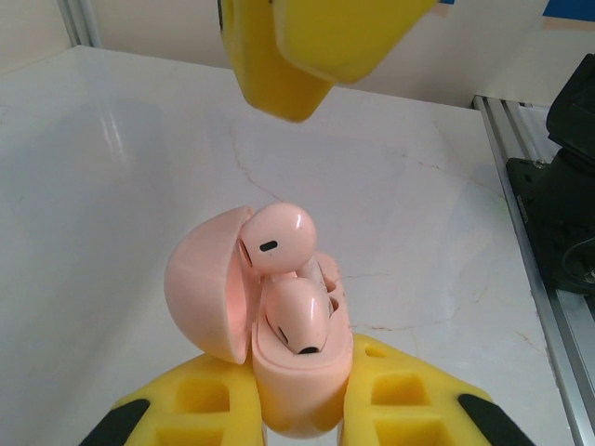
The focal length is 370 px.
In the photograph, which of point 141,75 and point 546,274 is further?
point 141,75

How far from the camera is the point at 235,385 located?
0.067 meters

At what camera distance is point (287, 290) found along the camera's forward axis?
0.071m

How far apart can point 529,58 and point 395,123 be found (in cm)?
25.4

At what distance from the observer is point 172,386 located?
67 millimetres

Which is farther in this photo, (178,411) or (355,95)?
(355,95)

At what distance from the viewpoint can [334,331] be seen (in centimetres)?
7.4

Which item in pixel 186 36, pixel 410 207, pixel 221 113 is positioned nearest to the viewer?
pixel 410 207

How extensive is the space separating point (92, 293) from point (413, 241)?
266mm

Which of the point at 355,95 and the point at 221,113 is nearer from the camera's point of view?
the point at 221,113

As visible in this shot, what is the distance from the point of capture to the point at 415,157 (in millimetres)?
441

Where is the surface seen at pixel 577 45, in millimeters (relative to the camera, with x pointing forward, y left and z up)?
(533, -411, 261)

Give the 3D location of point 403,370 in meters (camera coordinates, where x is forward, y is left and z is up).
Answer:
(0.071, -0.021, -0.029)

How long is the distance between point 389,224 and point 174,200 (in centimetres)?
20.7

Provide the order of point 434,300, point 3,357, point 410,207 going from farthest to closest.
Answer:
point 410,207, point 434,300, point 3,357

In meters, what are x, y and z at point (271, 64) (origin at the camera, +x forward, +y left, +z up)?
(0.080, 0.006, 0.035)

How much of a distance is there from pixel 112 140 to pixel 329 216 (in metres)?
0.274

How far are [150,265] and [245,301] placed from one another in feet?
0.792

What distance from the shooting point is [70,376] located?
0.722ft

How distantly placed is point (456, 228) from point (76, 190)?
36.9 centimetres

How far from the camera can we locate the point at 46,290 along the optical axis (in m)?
0.266

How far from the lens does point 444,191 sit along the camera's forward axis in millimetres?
392

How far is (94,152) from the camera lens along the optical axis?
404mm
